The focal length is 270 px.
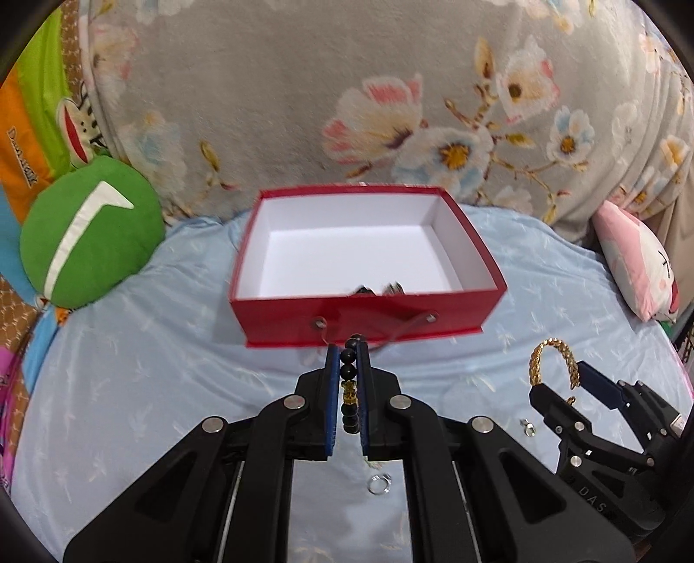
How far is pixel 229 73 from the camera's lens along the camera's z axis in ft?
1.00

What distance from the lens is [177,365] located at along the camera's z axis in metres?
0.28

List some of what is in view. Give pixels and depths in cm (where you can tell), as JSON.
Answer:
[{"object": "bed", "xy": [174, 368], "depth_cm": 28.1}, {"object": "black bead bracelet", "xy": [350, 390]}, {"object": "red box", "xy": [369, 312], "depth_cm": 28.9}]

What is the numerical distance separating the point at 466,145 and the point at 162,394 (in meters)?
0.65

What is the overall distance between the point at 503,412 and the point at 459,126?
48.0 centimetres

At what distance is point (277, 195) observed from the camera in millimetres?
434

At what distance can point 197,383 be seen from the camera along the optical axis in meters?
0.27

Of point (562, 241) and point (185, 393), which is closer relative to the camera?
point (185, 393)

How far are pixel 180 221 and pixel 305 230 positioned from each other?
31.6 centimetres

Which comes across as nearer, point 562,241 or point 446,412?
point 446,412

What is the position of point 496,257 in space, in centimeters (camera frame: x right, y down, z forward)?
(29.7, -4.6, 47.1)

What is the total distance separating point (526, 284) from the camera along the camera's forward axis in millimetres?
436

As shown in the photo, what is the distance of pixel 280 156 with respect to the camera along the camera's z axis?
454 millimetres

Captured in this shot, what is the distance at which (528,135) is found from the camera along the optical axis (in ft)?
1.34

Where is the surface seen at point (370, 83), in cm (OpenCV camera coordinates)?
(3.9, -32.5, 34.9)

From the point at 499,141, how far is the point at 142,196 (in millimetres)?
765

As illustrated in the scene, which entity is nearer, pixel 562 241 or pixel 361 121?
pixel 361 121

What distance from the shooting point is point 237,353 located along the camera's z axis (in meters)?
0.31
